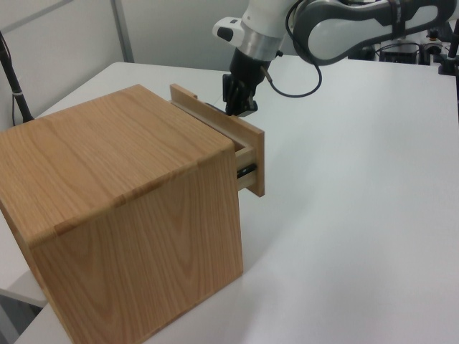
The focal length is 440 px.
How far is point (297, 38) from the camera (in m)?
0.718
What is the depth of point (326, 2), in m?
0.711
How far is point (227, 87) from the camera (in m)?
0.937
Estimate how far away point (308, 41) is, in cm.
70.4
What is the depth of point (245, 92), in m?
0.867
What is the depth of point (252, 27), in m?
0.785
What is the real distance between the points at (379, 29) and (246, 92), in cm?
27.5
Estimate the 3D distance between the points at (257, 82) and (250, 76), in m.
0.023
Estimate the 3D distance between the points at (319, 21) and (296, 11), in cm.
9.3
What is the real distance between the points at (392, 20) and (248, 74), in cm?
27.2
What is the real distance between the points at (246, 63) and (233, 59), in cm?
3.7
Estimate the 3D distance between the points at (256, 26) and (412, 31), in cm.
26.1
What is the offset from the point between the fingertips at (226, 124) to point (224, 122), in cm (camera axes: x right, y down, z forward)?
-0.5, -0.2, -1.4
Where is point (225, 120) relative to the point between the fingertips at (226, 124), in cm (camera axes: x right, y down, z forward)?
-0.3, -0.6, -1.7
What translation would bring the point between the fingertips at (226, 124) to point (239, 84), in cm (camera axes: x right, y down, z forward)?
2.5, -7.2, -7.5
